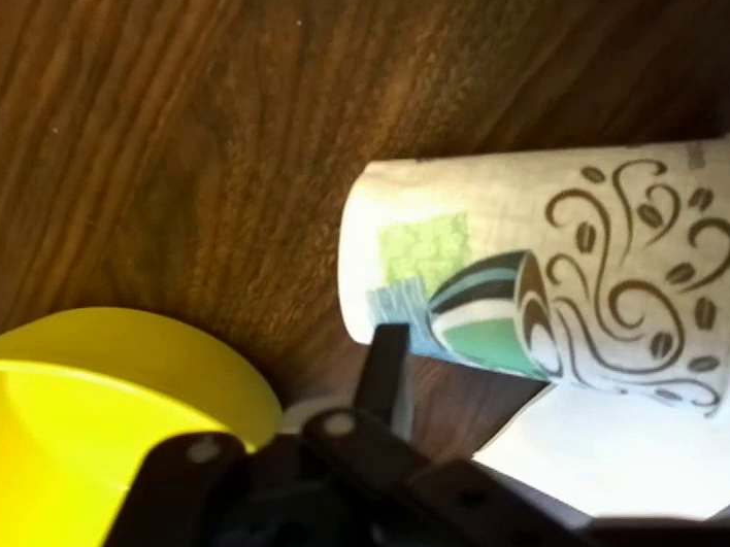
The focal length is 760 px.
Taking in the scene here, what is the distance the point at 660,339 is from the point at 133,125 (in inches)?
7.44

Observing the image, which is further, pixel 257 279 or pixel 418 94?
pixel 257 279

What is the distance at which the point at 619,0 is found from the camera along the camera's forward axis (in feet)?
0.72

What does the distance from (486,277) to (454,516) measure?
0.14 meters

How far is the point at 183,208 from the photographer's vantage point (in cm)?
29.2

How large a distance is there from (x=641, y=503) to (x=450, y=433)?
10.4 cm

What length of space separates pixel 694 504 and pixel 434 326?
0.21 metres

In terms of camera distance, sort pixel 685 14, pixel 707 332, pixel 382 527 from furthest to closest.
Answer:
pixel 685 14 > pixel 707 332 > pixel 382 527

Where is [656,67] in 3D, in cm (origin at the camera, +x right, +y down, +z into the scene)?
(9.2, -6.5, 22.8)

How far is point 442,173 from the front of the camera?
23.7 centimetres

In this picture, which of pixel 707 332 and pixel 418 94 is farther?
pixel 418 94

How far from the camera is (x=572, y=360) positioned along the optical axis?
21.2 cm

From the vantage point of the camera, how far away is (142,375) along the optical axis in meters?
0.27

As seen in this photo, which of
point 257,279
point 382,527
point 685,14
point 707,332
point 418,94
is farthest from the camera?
point 257,279

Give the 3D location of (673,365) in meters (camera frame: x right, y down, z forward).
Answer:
(0.083, 0.025, 0.196)

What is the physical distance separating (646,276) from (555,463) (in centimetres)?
17.7

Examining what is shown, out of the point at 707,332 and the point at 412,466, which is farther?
the point at 707,332

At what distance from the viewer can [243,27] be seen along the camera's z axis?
0.804 ft

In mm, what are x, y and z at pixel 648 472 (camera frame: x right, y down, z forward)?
(132, 94, 341)

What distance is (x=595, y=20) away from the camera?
22.3 centimetres

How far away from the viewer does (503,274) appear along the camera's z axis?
0.706 feet

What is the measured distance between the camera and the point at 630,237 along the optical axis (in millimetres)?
196
